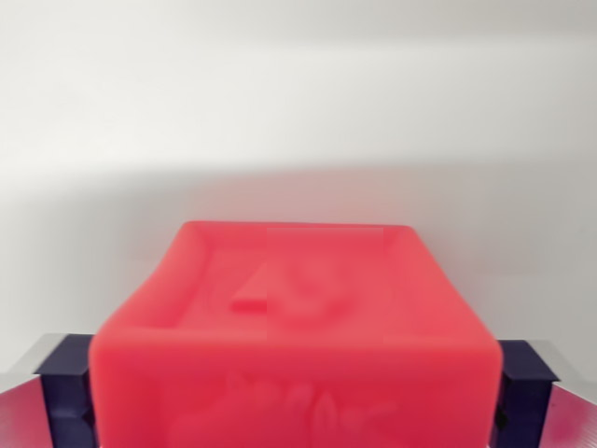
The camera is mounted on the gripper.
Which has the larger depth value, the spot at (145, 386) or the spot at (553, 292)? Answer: Probably the spot at (553, 292).
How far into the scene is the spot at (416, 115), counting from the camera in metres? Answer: Maybe 0.103 m.
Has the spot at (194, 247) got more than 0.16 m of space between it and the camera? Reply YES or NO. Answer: NO
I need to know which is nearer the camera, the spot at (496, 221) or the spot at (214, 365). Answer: The spot at (214, 365), I think.
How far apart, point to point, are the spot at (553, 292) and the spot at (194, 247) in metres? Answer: I get 0.086 m.
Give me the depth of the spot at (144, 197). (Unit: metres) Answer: Close to 0.108 m.
